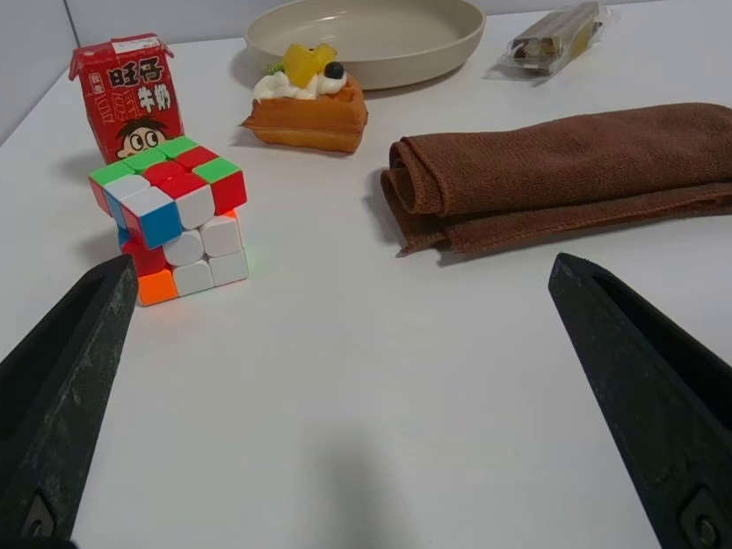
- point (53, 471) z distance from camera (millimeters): 72
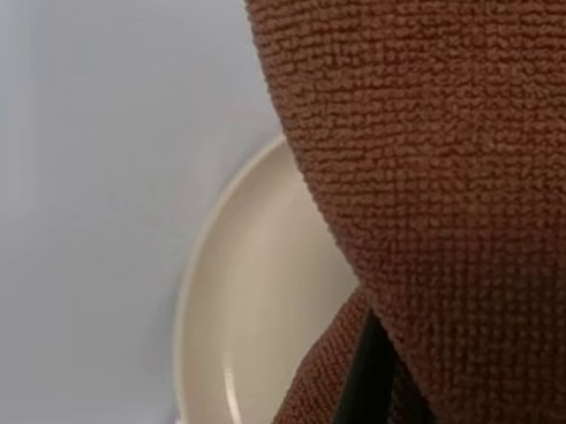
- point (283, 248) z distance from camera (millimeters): 371
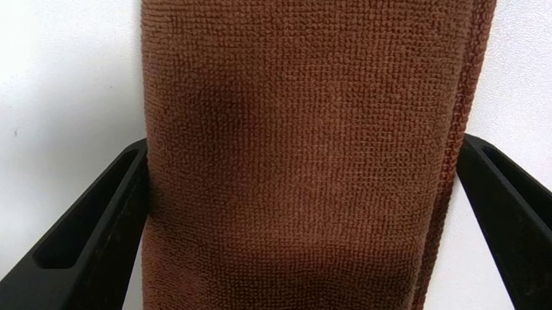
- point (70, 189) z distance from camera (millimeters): 147
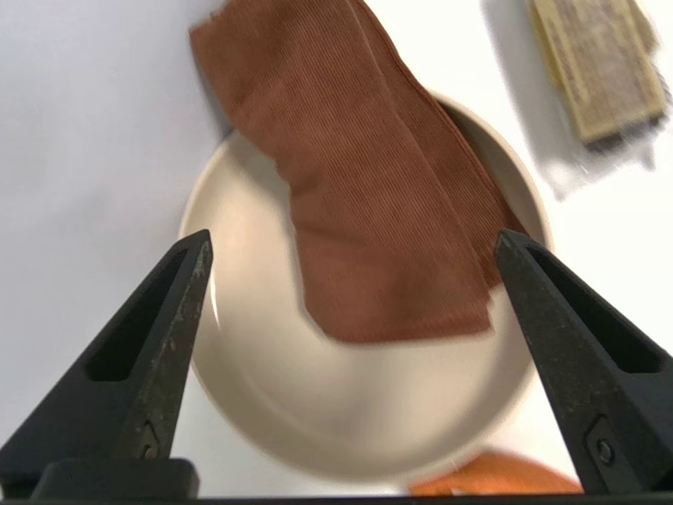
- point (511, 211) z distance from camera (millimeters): 226
